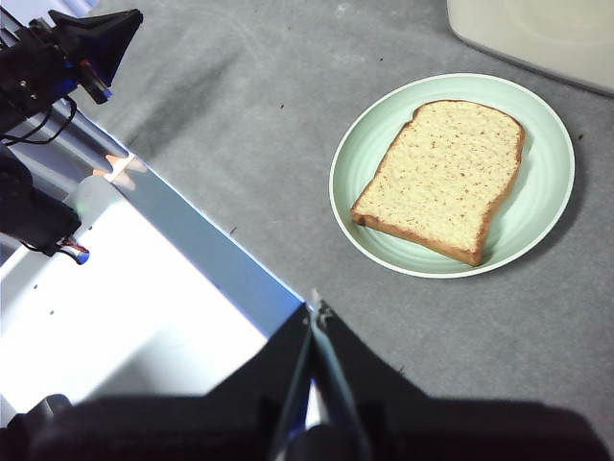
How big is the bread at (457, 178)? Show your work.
Physical size ≈ 11.0 cm
Edge pixels: (387, 149), (504, 199)
Apparent size = √((504 - 387)² + (199 - 149)²) = 127 px
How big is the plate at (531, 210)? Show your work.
Physical size ≈ 19.4 cm
Edge pixels: (330, 176), (573, 176)
Apparent size = 573 - 330 = 243 px
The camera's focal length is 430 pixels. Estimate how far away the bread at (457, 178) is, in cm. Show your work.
Depth = focal length · physical size / apparent size = 430 · 11.0 / 127 = 37.2 cm
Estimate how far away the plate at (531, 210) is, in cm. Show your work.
Depth = focal length · physical size / apparent size = 430 · 19.4 / 243 = 34.3 cm
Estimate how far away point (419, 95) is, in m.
0.42
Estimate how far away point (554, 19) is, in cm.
33.1
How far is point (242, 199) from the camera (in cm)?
46.0
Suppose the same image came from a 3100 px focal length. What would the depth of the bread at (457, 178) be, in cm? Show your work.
Depth = focal length · physical size / apparent size = 3100 · 11.0 / 127 = 268.5 cm
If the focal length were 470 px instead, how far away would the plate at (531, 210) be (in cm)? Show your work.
Depth = focal length · physical size / apparent size = 470 · 19.4 / 243 = 37.5 cm
